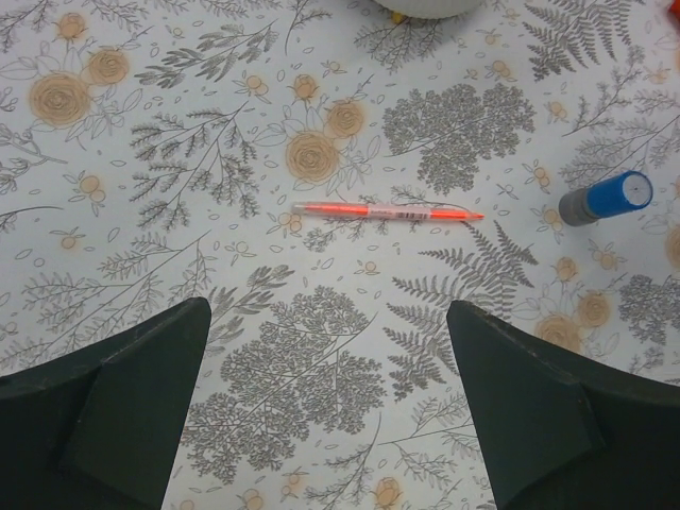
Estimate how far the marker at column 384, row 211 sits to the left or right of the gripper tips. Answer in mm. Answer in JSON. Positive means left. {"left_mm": -39}
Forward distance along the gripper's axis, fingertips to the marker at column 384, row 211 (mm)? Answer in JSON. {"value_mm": 142}
